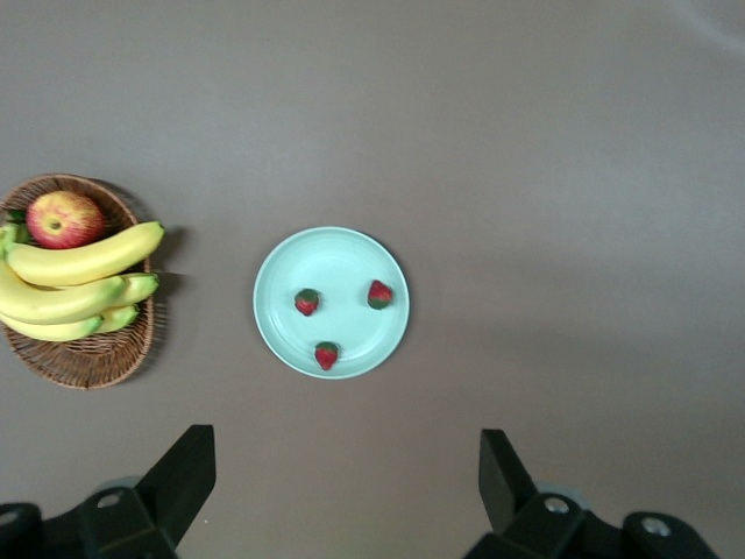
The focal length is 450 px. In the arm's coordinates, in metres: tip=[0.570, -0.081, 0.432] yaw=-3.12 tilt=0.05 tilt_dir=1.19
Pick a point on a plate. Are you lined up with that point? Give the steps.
Plate: at (336, 249)
Where the gripper would land: (374, 290)
Error right in the picture ≈ -0.048 m
Error up in the picture ≈ 0.051 m
Picture right, in the arm's axes = (cos(yaw), sin(yaw)) = (cos(-3.12), sin(-3.12)) = (-1.000, -0.022)
Picture up, in the arm's axes = (-sin(yaw), cos(yaw)) = (0.022, -1.000)
Move = error right * picture right + error up * picture up = -0.048 * (-1.000, -0.022) + 0.051 * (0.022, -1.000) = (0.049, -0.050) m
Target = tip + move = (0.570, -0.081) + (0.049, -0.050) = (0.619, -0.131) m
Length of the move = sqrt(0.049^2 + (-0.050)^2) = 0.070 m
Lined up (within 0.02 m)? 0.070 >= 0.02, so no
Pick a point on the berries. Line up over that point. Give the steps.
Berries: at (306, 301)
Where the gripper would land: (374, 290)
Error right in the picture ≈ -0.085 m
Error up in the picture ≈ -0.011 m
Picture right, in the arm's axes = (cos(yaw), sin(yaw)) = (cos(-3.12), sin(-3.12)) = (-1.000, -0.022)
Picture up, in the arm's axes = (-sin(yaw), cos(yaw)) = (0.022, -1.000)
Move = error right * picture right + error up * picture up = -0.085 * (-1.000, -0.022) + (-0.011) * (0.022, -1.000) = (0.085, 0.013) m
Target = tip + move = (0.570, -0.081) + (0.085, 0.013) = (0.655, -0.068) m
Length of the move = sqrt(0.085^2 + 0.013^2) = 0.086 m
Lined up before moving (within 0.02 m)? 0.086 >= 0.02, so no
